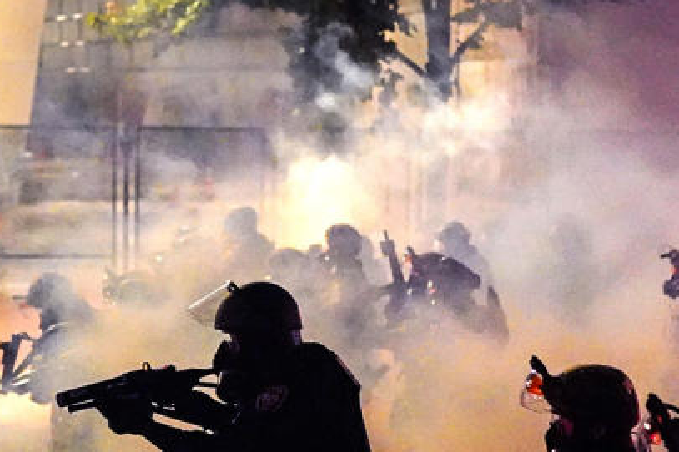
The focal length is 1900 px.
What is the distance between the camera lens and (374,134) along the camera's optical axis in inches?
732

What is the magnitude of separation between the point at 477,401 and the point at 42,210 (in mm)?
7737

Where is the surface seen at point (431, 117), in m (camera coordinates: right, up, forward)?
(0.89, 1.05, 18.39)

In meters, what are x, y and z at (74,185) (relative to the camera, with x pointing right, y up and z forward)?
(-2.54, 0.38, 18.23)

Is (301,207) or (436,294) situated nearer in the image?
(436,294)

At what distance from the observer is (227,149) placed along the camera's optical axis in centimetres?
1820

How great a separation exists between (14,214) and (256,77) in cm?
1585

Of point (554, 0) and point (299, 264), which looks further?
point (554, 0)

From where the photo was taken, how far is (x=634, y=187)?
18320 millimetres

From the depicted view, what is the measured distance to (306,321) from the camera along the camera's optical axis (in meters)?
12.9

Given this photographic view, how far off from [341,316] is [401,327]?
63 centimetres

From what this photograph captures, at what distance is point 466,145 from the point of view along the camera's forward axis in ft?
60.6

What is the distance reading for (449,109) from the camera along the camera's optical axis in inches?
719

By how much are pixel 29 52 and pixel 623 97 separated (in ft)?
19.7

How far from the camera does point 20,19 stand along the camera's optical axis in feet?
61.8

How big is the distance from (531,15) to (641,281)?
301 centimetres

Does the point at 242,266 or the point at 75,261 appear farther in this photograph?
the point at 75,261

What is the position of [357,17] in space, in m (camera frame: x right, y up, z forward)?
(0.17, 1.86, 17.09)

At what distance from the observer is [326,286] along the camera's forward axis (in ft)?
43.1

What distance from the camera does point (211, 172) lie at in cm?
1817

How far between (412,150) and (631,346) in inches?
172
